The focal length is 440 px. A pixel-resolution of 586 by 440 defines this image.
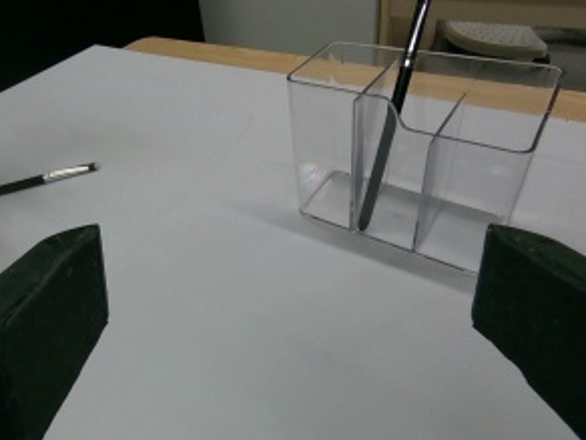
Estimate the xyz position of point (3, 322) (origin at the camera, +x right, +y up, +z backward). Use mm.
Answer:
(-40, -14, -57)

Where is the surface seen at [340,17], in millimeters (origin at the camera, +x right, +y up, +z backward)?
(157, 691, -1499)

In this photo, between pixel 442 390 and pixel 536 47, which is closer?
pixel 442 390

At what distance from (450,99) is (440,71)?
0.018m

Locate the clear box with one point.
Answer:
[416,145]

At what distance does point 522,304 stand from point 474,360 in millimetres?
151

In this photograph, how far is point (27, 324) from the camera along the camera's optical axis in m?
0.062

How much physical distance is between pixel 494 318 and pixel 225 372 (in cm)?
16.0

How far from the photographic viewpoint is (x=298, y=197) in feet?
0.996

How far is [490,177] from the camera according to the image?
0.216 m

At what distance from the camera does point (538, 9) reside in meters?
1.260

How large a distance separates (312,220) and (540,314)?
0.739 ft

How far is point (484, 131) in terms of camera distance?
264mm

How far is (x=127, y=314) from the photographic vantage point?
10.04 inches

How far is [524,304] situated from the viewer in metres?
0.087

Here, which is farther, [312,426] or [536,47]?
[536,47]

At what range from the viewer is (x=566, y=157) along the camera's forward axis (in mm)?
335

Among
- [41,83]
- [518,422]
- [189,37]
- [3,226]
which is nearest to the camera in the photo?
[518,422]
